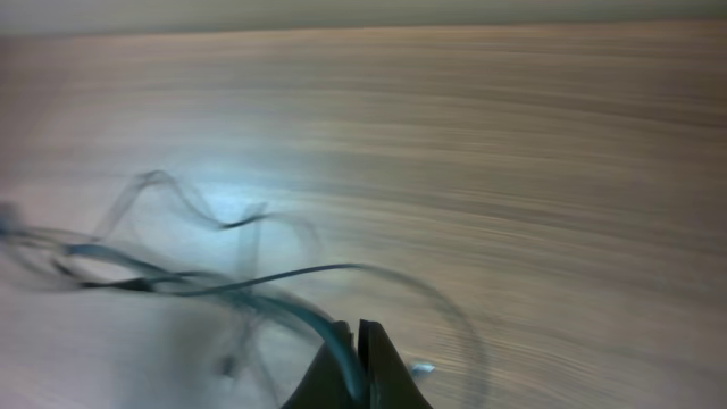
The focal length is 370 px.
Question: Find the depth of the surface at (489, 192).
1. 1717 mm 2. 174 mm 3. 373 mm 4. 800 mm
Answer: 3

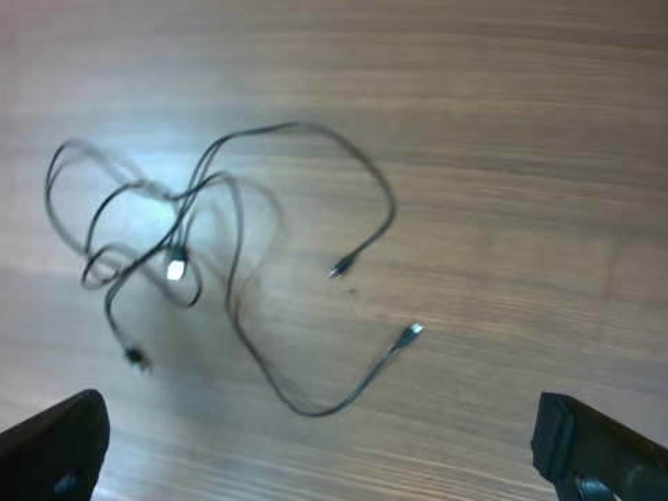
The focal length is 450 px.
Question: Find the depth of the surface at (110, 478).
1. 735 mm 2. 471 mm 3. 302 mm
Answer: 2

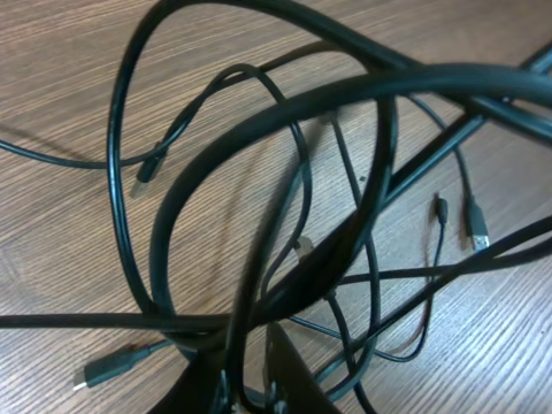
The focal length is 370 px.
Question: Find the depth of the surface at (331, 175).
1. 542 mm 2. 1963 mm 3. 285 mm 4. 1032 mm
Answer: 3

